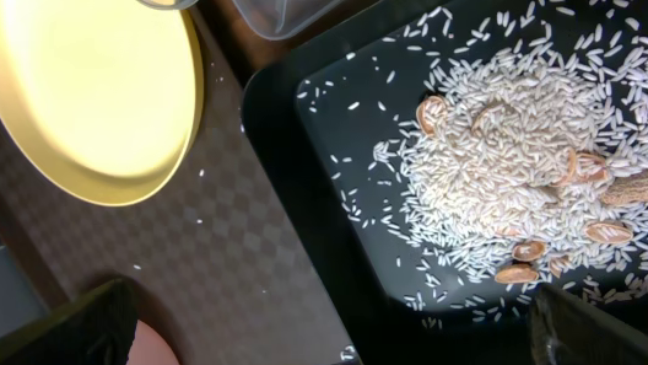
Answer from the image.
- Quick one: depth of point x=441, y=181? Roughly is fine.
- About 8in
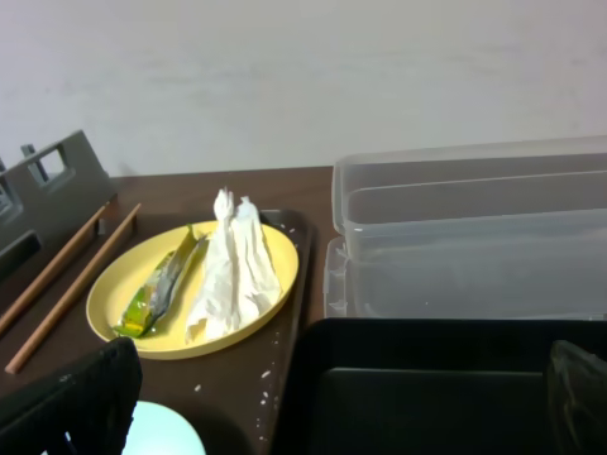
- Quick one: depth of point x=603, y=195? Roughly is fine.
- About 14in
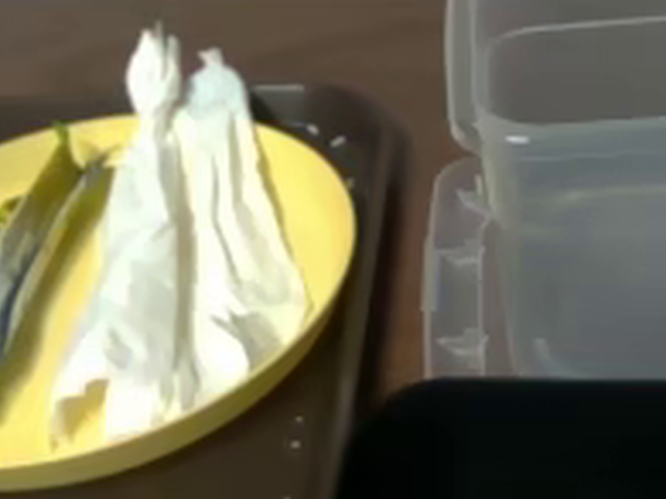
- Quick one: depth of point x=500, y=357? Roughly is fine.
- About 13in
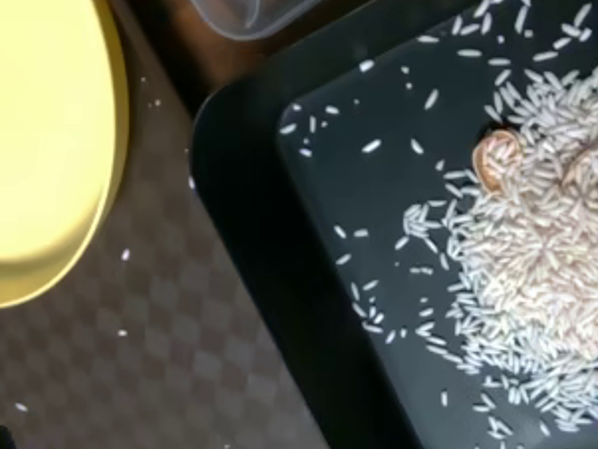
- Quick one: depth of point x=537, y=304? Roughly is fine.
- About 8in
